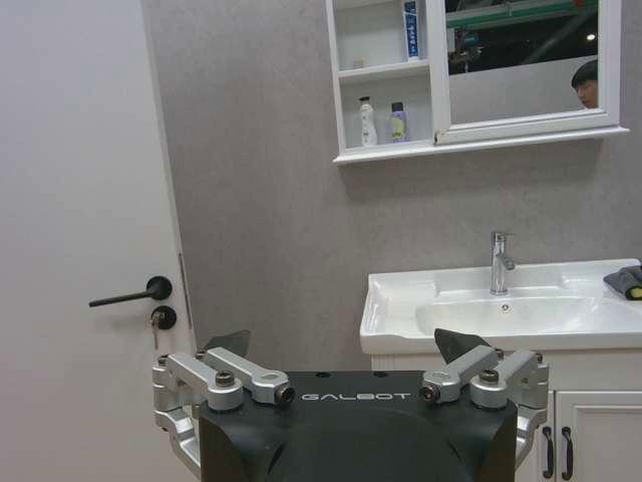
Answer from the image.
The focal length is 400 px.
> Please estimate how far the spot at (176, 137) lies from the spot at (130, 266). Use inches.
Best guess: 26.0 in.
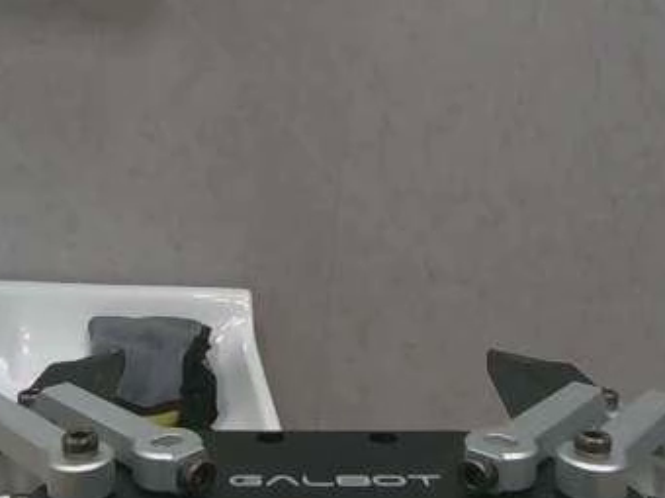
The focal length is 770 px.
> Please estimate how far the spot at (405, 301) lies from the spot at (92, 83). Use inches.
Best guess: 15.3 in.
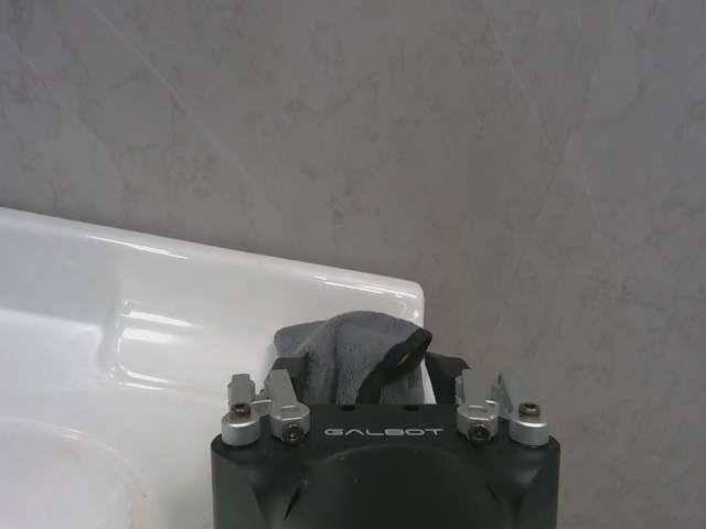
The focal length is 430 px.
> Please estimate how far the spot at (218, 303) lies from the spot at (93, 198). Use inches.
Best guess: 4.7 in.
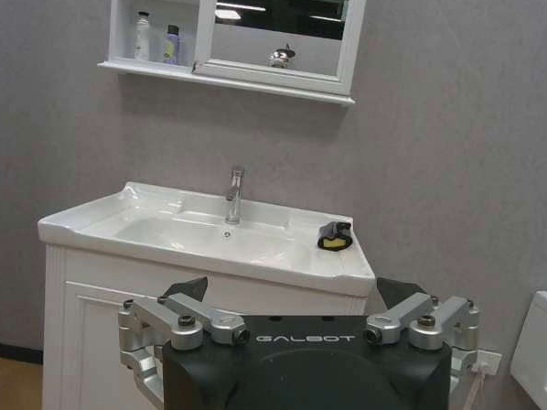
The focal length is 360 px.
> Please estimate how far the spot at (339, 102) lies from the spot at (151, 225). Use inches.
Best guess: 27.2 in.
